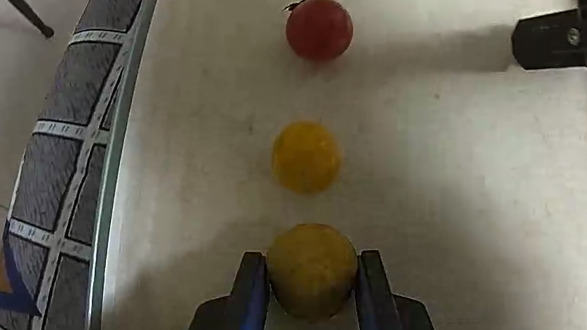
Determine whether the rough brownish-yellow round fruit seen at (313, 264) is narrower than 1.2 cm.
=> no
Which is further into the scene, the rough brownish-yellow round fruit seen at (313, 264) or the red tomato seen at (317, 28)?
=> The red tomato sits farther back.
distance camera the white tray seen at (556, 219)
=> Around 13.2 cm.
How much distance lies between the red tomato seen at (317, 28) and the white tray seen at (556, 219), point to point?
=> I get 10.4 cm.
